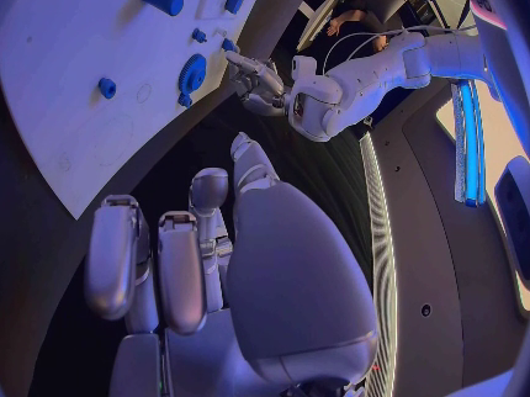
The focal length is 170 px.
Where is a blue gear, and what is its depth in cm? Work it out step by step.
Location: (192, 74)
Edge pixels: (178, 103), (202, 55)
Span in pixels = sqrt((202 - 178)^2 + (103 - 55)^2) = 54 px
Physical span: about 7.8 cm
Depth = focal length * physical span / span in pixels = 170 * 7.8 / 54 = 24.6 cm
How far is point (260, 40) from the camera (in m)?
0.410
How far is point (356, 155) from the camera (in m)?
2.091
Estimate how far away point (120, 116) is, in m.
0.151
